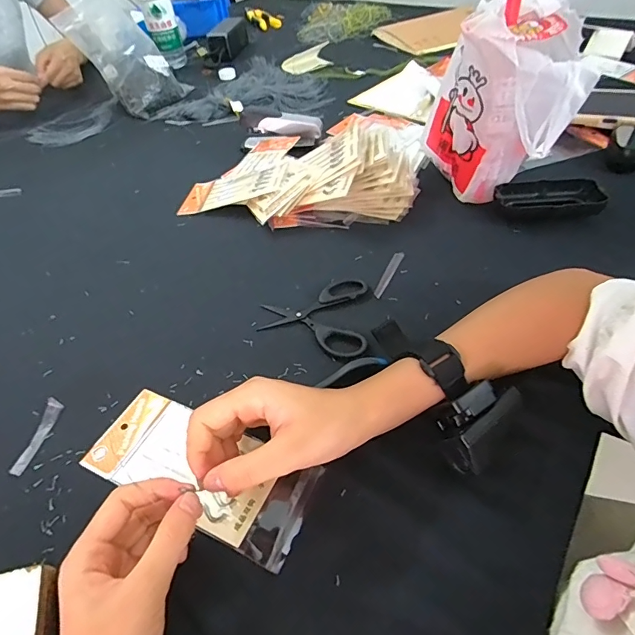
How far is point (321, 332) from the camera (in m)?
0.41
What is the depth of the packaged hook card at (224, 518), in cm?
32.1
